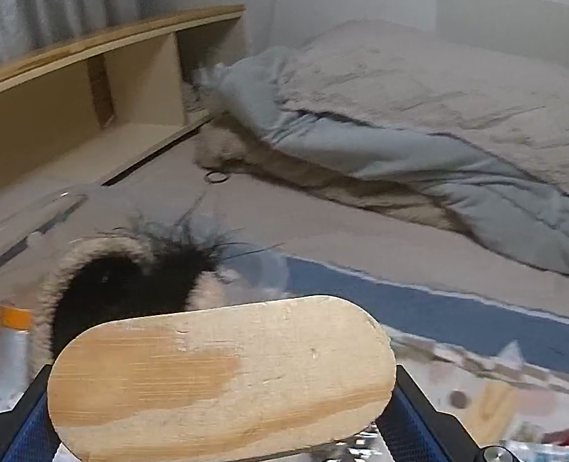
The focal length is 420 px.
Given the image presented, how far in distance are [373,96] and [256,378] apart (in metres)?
0.71

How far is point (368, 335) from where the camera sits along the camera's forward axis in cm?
10.3

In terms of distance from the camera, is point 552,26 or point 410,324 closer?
point 410,324

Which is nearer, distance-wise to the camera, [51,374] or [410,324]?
[51,374]

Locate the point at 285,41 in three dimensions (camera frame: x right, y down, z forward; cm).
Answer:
(1.6, -55.3, 114.6)

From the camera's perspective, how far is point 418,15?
0.95 m

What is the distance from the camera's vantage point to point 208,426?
85 mm

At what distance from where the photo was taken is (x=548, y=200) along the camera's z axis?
59.8 centimetres

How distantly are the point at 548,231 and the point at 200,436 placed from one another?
68.4cm

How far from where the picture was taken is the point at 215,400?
8.8cm

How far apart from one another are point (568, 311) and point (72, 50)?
92.1 cm

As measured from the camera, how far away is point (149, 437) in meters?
0.08

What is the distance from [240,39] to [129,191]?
65.9 centimetres

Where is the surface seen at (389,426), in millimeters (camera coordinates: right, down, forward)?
(28, 49, 98)

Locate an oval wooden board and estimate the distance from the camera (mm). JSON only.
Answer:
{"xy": [221, 386], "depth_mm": 90}

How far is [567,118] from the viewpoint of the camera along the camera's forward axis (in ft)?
1.94

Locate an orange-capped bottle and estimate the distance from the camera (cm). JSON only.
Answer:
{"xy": [12, 348], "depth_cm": 26.1}

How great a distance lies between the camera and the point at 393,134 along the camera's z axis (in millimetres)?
686

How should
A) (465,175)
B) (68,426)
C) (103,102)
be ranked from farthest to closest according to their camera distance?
(103,102)
(465,175)
(68,426)
